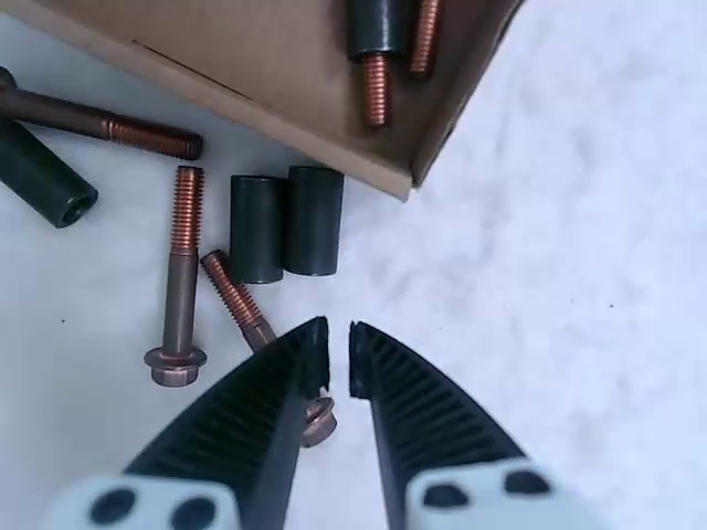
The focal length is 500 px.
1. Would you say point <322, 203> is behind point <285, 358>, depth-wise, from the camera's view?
Yep
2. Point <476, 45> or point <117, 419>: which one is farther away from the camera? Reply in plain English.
Checking point <476, 45> against point <117, 419>, the farther from the camera turns out to be point <117, 419>.
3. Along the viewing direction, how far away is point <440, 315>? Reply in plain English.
The estimated depth of point <440, 315> from the camera is 174 mm.
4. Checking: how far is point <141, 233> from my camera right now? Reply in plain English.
Point <141, 233> lies at roughly 172 mm from the camera.
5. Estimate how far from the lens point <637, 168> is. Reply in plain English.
The camera sees point <637, 168> at a depth of 162 mm.
